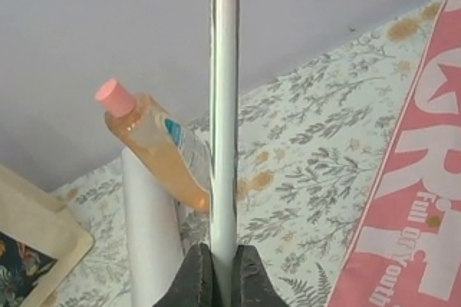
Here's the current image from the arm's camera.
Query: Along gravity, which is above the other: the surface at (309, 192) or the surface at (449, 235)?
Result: The surface at (449, 235).
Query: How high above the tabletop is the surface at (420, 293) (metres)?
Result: 0.019 meters.
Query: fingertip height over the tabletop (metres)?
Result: 0.346 meters.
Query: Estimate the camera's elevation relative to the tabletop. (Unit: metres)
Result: 0.449 meters.
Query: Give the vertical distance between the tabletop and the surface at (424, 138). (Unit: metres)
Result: 0.023 meters.
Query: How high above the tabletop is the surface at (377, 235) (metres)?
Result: 0.021 meters.
